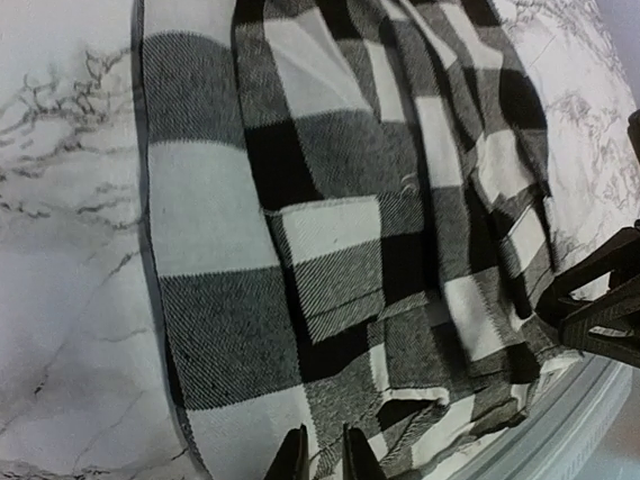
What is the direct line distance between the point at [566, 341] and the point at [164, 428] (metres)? 0.188 meters
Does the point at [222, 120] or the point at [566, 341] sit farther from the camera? the point at [566, 341]
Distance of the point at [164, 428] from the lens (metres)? 0.111 meters
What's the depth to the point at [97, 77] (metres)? 0.111 meters
